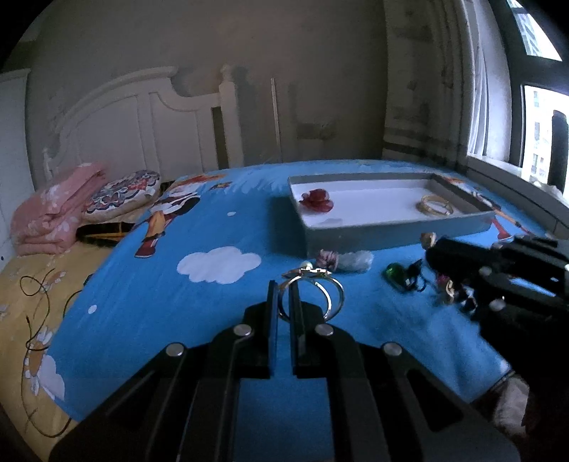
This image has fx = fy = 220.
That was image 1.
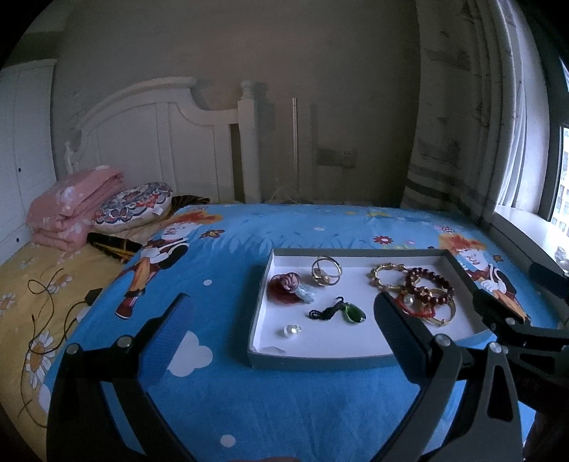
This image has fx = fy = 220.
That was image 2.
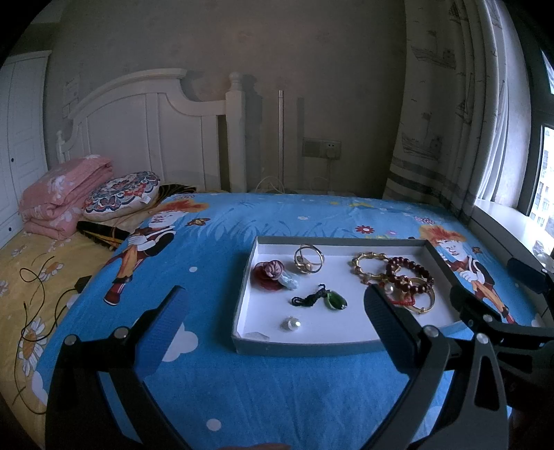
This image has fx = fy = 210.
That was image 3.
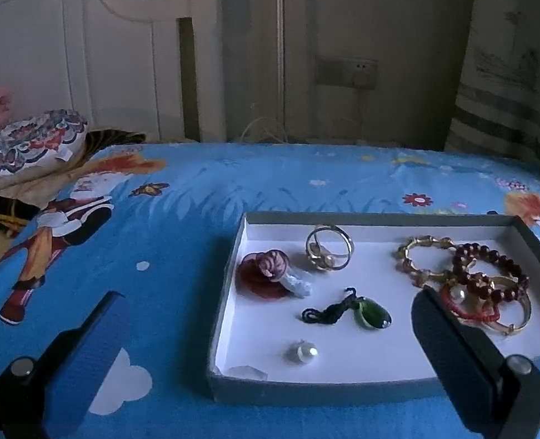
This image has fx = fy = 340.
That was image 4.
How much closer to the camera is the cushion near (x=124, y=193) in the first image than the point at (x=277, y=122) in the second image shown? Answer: 265 millimeters.
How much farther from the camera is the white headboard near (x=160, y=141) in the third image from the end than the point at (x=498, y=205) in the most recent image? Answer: 530 millimeters.
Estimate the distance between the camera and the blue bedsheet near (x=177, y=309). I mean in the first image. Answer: About 163 millimeters.
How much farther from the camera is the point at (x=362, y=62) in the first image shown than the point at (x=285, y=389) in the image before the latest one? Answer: 624 millimeters.
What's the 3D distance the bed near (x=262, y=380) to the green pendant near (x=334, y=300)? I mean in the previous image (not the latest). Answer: About 125 millimeters.
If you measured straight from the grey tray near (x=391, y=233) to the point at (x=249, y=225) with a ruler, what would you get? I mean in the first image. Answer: About 171 millimeters.
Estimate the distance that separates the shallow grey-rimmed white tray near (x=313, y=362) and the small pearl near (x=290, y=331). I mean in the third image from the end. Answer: About 62 millimeters.
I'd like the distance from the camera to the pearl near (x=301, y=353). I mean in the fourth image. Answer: About 221 millimeters.
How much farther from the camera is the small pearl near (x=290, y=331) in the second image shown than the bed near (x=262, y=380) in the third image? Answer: 64 millimeters.
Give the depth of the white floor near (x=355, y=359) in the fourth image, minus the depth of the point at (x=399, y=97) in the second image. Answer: -531 millimeters.
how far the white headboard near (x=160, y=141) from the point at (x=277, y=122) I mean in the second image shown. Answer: About 598 millimeters.
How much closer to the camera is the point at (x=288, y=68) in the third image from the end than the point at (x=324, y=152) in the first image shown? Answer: 256 millimeters.
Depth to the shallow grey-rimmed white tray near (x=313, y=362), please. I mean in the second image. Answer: About 165 millimeters.
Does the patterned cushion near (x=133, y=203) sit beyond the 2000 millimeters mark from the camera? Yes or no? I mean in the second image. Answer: No.
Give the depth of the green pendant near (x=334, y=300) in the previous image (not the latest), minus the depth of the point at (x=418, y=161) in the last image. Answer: -252 millimeters.
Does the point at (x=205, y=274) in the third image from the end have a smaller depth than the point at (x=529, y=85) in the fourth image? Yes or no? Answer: Yes.
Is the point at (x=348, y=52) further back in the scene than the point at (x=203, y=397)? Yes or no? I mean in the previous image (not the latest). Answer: Yes.
